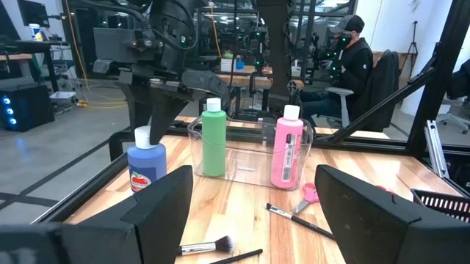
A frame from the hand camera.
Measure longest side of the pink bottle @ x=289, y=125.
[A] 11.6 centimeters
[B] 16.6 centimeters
B
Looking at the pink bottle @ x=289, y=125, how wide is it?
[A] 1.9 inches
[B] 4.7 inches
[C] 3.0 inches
A
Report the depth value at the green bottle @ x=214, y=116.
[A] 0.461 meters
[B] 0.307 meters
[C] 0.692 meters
A
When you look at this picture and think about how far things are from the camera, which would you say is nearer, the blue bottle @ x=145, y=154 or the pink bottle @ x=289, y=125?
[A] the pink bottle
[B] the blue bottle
B
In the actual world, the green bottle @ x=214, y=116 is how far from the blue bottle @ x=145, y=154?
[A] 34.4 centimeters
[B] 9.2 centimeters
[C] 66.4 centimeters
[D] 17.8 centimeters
D
